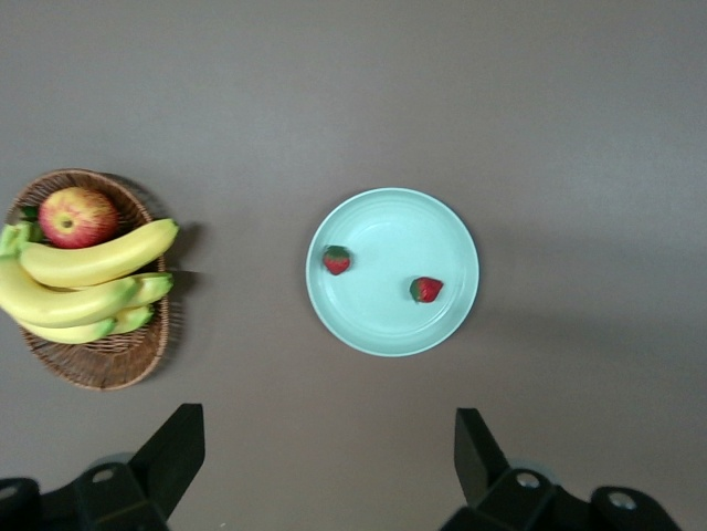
How far must the jaws travel forward to reach the level of the mint-green plate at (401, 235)? (in millimetres) Format: JSON
Answer:
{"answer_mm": 355}
Looking at this frame, should the TCP go left to align with the mint-green plate? Format: JSON
Answer:
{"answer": false}
Tell me the horizontal and vertical moves to align the end effector with the bumpy red strawberry at (425, 288). (in millimetres) Format: JSON Count right and up as positive.
Answer:
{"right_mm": 90, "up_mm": 12}
In this picture, how far from the camera is the bumpy red strawberry at (425, 288)? (in millimetres) Format: JSON
Answer:
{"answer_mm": 497}
